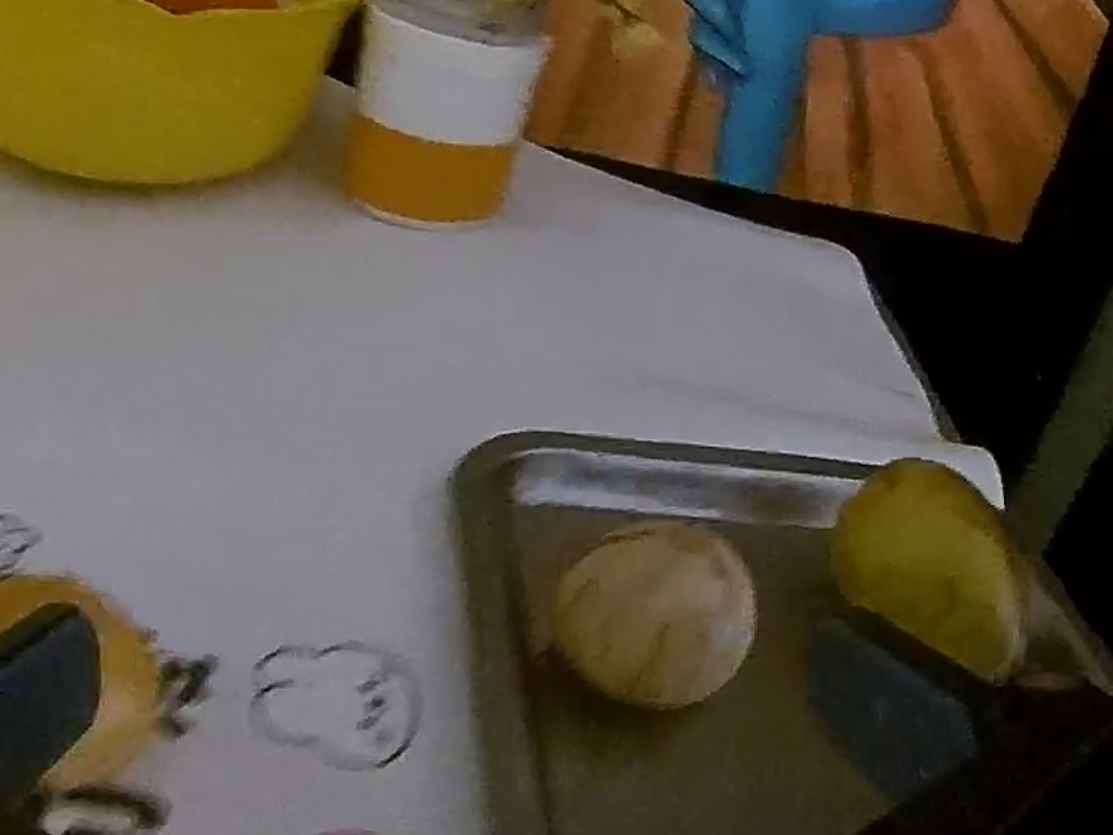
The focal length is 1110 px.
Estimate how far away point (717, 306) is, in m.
0.50
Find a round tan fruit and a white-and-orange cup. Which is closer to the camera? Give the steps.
Round tan fruit: pixel (655, 611), depth ≈ 26.2 cm
White-and-orange cup: pixel (445, 118), depth ≈ 47.6 cm
Compare the depths: 26.2 < 47.6
Closer: round tan fruit
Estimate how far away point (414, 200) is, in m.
0.49
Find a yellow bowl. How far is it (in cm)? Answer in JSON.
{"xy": [147, 73], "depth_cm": 41.4}
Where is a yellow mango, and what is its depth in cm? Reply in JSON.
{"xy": [931, 574], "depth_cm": 28.7}
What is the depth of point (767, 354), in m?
0.47
